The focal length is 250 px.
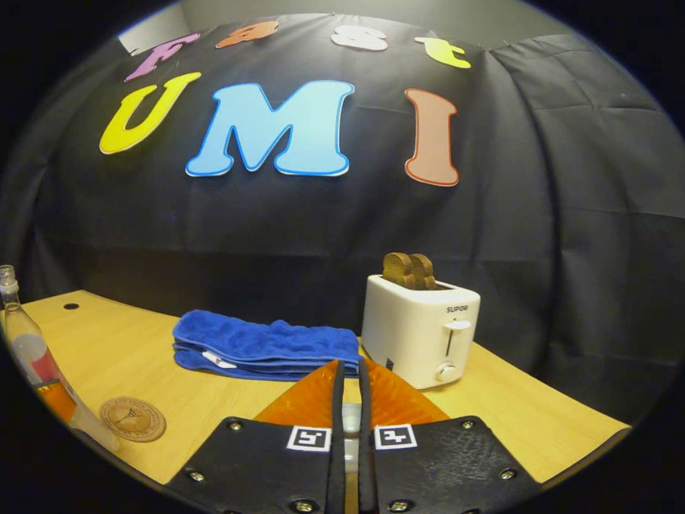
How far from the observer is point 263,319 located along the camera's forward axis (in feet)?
1.601

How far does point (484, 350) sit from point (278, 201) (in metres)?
0.556

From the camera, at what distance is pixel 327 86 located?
45.7 centimetres

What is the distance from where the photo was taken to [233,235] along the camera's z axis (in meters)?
0.453

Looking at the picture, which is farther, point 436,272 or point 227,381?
point 436,272

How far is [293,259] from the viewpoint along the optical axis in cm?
48.1

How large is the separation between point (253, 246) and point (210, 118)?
0.369m

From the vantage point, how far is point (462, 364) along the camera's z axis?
0.290 meters

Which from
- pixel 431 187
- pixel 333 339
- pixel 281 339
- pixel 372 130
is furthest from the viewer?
pixel 431 187

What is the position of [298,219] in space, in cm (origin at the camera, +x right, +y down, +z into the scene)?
(-8.8, -8.4, 47.3)

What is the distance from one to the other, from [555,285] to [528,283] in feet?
0.241

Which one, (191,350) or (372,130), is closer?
(191,350)

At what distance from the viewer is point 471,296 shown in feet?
0.948

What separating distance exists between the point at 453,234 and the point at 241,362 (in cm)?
53.3

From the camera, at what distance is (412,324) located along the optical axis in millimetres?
286

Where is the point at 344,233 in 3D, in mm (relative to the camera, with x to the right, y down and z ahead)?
(3, -54, 493)

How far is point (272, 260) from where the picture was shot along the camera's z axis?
1.555 feet

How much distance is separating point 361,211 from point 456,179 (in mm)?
266

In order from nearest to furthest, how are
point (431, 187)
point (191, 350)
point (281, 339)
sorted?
point (191, 350) < point (281, 339) < point (431, 187)

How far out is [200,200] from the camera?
43.1 centimetres

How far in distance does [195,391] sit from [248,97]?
66.1cm

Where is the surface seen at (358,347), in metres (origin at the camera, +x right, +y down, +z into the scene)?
(0.029, 0.194, 0.427)

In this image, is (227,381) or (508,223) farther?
(508,223)
